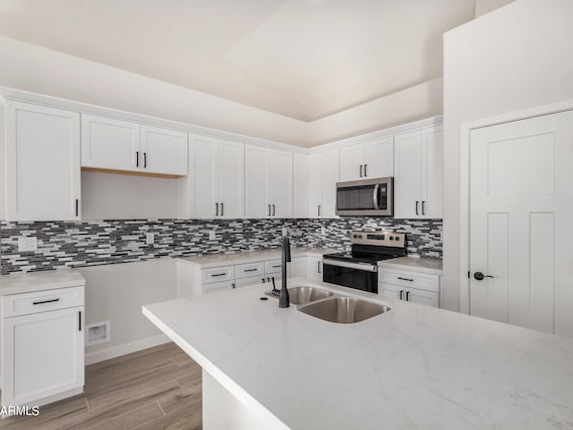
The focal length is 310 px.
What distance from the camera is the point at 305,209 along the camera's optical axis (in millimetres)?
4563

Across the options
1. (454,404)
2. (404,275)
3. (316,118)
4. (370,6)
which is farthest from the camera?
(316,118)

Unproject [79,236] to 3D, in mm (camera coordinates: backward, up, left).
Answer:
(-3054, -205, 2006)

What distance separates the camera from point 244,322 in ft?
4.80

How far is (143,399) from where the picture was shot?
8.19 feet

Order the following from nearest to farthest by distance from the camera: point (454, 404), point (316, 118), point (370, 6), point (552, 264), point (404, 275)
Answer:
1. point (454, 404)
2. point (552, 264)
3. point (370, 6)
4. point (404, 275)
5. point (316, 118)

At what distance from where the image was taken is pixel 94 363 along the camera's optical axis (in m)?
3.10

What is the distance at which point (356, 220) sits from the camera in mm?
4259

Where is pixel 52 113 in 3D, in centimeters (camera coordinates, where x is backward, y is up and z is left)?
(-262, 84, 194)

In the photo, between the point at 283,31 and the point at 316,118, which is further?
the point at 316,118

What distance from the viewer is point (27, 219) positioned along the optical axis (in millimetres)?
2538

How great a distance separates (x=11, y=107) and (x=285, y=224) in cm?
329

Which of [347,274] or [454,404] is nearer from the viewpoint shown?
[454,404]

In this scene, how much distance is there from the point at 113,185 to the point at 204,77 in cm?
177

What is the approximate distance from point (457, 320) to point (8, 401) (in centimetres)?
301

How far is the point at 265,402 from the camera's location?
85 cm

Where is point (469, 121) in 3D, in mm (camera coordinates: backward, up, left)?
(-2519, 762, -1493)

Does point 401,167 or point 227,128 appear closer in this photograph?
point 401,167

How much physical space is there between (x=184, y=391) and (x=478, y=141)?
3138 mm

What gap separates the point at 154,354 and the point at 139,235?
4.17 feet

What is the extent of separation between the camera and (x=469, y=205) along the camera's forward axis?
2.55 metres

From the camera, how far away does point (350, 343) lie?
121cm

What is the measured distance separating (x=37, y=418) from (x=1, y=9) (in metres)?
3.30
